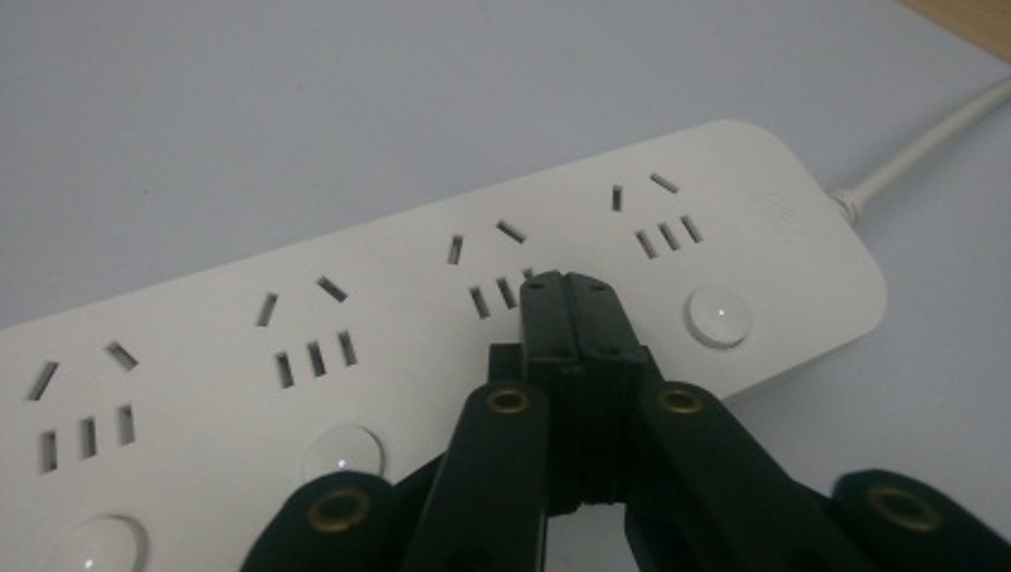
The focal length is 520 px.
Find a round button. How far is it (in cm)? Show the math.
Location: (718, 311)
Edges: (687, 316), (749, 316)
Span in the image = 749 - 687 = 62 px
Physical span ≈ 1.4 cm
Distance from the camera = focal length * physical span / span in the image = 520 * 1.4 / 62 = 11.7 cm
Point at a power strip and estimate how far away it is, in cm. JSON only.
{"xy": [284, 368], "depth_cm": 10.6}
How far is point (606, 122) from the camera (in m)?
0.179
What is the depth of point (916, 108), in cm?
19.2
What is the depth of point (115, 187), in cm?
15.5
